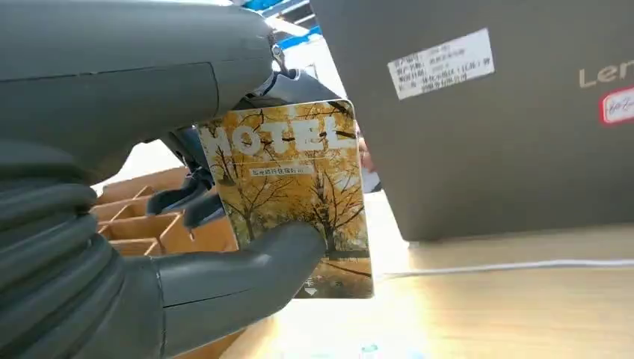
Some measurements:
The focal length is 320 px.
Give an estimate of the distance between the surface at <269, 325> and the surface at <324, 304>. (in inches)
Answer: Approximately 1.8 in.
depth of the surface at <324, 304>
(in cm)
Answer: Approximately 25.4 cm.
